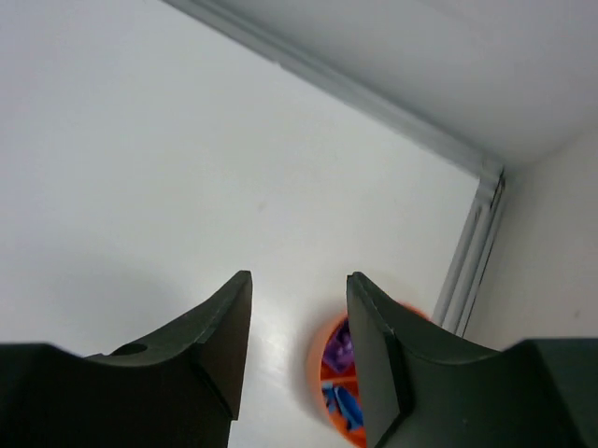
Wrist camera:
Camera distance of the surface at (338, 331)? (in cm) 37.0 cm.
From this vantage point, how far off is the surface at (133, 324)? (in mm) 415 mm.
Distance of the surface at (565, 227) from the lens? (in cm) 43.9 cm.
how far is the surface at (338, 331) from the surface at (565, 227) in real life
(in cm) 30.8 cm.
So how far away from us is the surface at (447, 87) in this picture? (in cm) 54.0 cm.
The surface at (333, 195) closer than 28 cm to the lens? Nope.
